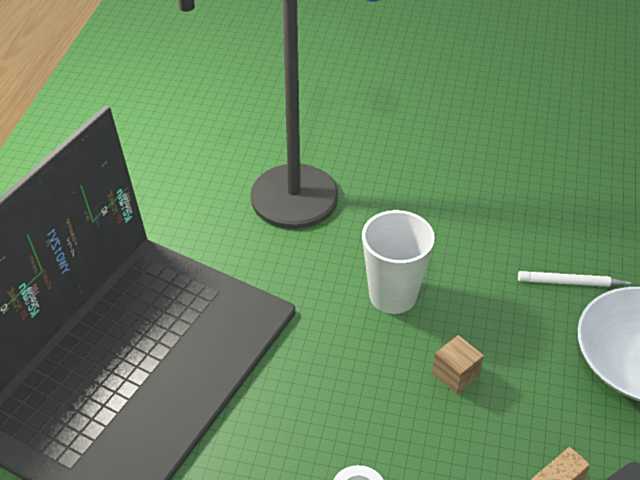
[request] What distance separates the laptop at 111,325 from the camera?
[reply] About 108 cm
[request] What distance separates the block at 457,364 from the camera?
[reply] About 102 cm
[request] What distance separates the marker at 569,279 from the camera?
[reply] About 113 cm
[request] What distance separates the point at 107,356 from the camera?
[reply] About 105 cm
